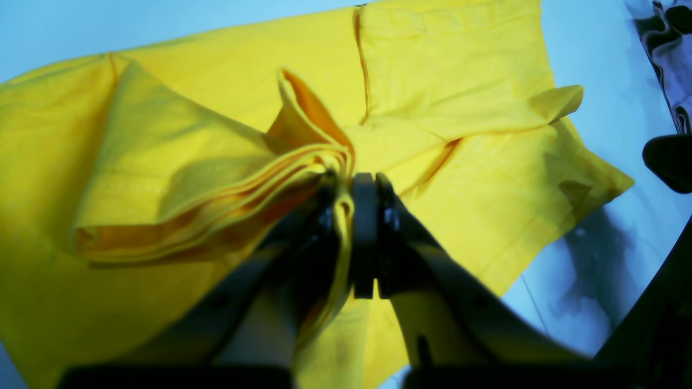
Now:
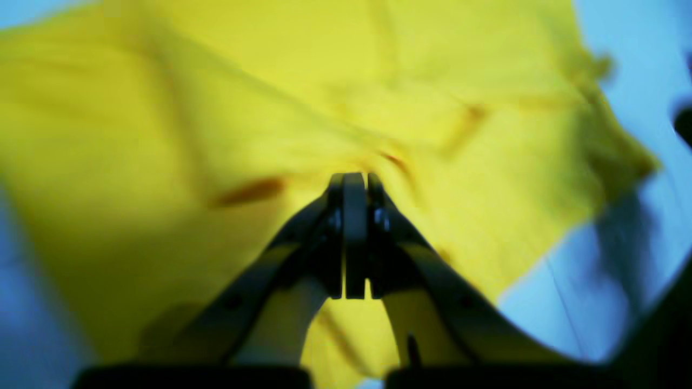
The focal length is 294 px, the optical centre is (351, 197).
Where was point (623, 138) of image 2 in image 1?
[592, 160]
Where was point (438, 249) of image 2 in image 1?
hidden
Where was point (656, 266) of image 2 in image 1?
[633, 281]
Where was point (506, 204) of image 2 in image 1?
[480, 227]
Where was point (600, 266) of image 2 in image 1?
[576, 284]
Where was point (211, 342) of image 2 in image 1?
on the gripper
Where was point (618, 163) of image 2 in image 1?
[589, 185]
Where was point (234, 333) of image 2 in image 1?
on the gripper
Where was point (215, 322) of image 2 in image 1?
on the gripper
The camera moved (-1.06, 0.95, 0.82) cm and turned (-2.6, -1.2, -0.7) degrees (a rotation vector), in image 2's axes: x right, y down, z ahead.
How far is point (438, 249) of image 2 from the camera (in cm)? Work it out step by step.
Match in image 1: hidden, so can't triangulate
Estimated depth ≈ 19.7 cm
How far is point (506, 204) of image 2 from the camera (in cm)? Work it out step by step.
Match in image 1: (480, 227)
Lens distortion: small
With the camera's turn undone = (480, 227) rotated by (2.6, 1.2, 0.7) degrees = (487, 215)
Parallax in x = 487 - 506 = -19 px
Pixels from centre = 487 - 351 = 136 px
Depth = (focal length * move right - pixels from centre * move ahead) / parallax = (294 * (-1.06) - 136 * 0.82) / (-19) = (-311.64 - 111.52) / (-19) = -423.16 / (-19) = 22.3 cm
